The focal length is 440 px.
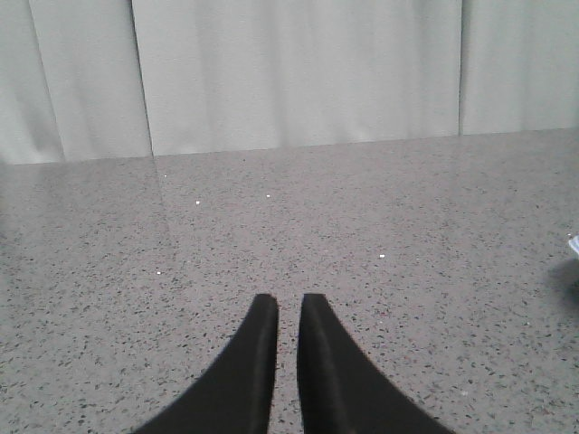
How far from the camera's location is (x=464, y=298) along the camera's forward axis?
11.04 inches

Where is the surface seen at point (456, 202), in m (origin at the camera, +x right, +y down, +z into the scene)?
(0.156, 0.003, 0.420)

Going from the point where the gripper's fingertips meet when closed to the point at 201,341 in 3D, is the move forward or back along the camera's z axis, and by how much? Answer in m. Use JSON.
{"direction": "forward", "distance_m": 0.140}

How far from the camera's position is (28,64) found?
0.56 metres

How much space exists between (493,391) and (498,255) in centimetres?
13.6

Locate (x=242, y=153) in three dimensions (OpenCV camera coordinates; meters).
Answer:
(-0.065, -0.063, 0.616)

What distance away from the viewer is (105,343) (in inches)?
10.24

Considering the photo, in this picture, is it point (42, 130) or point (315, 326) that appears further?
point (42, 130)

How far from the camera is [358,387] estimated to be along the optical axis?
74mm

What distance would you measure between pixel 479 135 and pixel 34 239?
22.13 inches

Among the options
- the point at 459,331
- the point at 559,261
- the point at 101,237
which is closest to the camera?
the point at 459,331

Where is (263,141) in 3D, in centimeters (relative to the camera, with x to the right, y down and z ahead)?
(-3.8, -8.2, 63.3)

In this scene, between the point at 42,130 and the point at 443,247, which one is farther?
the point at 42,130

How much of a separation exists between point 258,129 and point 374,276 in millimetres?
366

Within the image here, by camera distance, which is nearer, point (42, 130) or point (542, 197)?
point (542, 197)

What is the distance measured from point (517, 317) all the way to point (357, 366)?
0.723 feet

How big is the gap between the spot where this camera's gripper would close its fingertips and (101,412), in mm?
148

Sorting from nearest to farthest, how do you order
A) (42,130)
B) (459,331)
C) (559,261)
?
(459,331)
(559,261)
(42,130)

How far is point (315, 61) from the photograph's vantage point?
0.59m

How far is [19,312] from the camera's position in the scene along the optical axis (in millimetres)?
294

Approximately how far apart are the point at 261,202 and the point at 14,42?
0.37m

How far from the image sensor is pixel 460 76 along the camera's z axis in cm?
61.4

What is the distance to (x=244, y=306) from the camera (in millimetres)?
284

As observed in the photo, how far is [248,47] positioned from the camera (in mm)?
585

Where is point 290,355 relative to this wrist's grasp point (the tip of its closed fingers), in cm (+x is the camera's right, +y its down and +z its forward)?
(0.1, 5.2, 12.7)

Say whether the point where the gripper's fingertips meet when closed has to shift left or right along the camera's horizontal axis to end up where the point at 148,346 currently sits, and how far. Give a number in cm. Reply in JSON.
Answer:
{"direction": "left", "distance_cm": 8.0}

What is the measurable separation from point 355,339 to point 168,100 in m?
0.44
